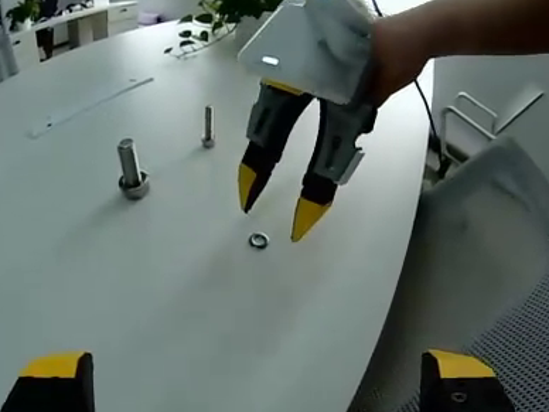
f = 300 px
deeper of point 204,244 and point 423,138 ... point 423,138
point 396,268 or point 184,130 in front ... point 396,268
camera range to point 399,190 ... 39 centimetres
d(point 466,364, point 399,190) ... 33 centimetres
